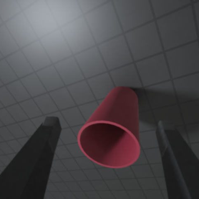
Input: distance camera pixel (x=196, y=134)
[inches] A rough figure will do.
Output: approx. 11in
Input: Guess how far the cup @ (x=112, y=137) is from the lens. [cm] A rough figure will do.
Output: approx. 24cm
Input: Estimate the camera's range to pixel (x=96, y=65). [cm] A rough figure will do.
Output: approx. 26cm
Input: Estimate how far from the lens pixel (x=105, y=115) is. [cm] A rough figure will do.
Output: approx. 18cm
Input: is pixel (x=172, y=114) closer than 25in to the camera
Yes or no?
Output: yes
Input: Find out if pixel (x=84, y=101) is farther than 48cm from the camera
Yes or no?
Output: no
